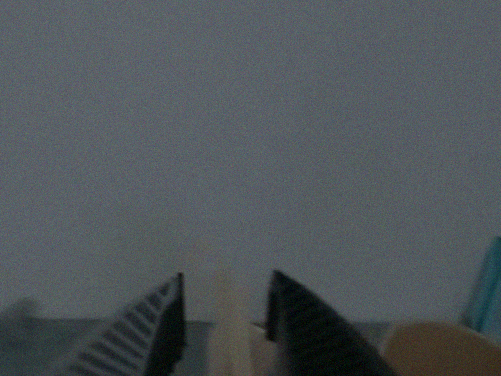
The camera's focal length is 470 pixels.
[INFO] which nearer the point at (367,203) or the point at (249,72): the point at (249,72)
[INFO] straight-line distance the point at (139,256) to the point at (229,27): 22 cm
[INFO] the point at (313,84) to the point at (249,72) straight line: 5 cm
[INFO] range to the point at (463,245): 50 cm
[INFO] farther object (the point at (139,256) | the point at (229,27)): the point at (139,256)
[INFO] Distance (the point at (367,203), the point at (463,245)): 13 cm
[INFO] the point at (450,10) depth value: 37 cm
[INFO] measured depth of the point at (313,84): 38 cm
